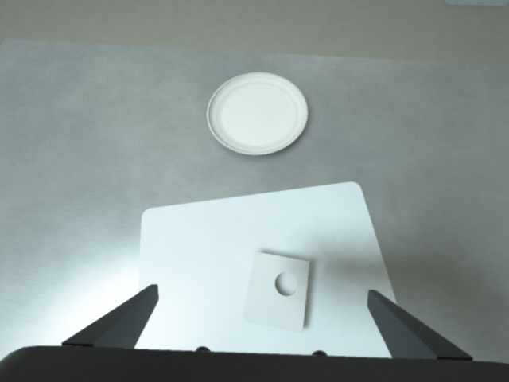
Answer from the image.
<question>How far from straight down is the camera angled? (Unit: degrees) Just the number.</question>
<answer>21</answer>
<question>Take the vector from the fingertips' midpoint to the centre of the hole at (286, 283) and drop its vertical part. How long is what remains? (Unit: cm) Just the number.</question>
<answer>2.6</answer>
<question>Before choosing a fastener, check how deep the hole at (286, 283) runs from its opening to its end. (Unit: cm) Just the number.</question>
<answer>1.1</answer>
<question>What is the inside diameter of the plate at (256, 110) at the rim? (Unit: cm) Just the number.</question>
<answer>14.9</answer>
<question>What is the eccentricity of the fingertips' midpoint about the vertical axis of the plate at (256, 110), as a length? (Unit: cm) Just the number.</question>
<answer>24.9</answer>
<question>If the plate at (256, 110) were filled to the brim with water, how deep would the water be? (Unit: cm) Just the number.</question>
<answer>0.9</answer>
